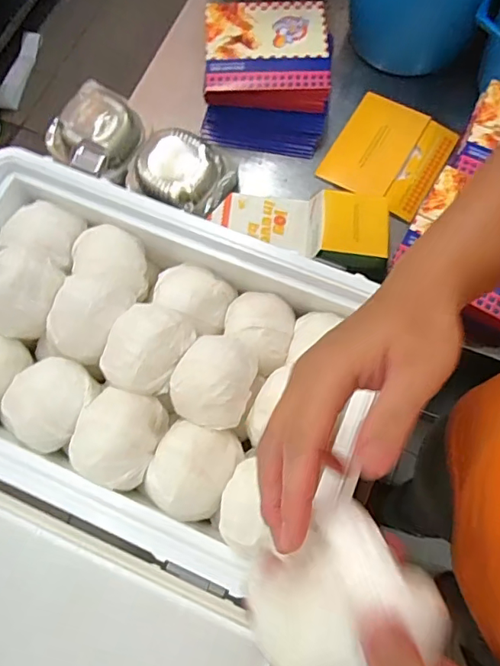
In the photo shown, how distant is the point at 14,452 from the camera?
19.11 inches

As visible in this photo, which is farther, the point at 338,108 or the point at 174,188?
the point at 338,108

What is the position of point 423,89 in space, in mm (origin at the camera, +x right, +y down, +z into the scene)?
(283, -397, 810)

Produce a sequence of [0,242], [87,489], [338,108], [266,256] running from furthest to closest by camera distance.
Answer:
[338,108]
[0,242]
[266,256]
[87,489]

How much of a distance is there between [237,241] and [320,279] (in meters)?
0.096

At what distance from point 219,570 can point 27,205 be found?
0.452 m

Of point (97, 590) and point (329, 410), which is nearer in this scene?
point (329, 410)

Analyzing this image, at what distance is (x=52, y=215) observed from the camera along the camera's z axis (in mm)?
567

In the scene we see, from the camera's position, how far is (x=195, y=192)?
0.679 m

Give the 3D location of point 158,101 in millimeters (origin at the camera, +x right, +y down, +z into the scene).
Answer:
(-153, -388, 841)

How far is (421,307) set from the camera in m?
0.293

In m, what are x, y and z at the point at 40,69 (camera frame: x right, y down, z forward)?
(-0.814, -1.026, 1.965)

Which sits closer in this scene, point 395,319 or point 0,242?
point 395,319

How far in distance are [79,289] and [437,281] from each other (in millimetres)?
351

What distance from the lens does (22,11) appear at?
6.690 ft

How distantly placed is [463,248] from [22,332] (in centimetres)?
44.5

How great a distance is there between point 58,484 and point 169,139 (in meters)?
0.455

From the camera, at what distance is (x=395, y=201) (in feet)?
2.421

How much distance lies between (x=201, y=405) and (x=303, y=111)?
484mm

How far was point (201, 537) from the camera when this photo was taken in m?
0.462

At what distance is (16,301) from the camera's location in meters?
0.519

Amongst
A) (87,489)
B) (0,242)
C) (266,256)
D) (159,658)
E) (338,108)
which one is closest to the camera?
(159,658)

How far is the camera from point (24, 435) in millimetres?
499
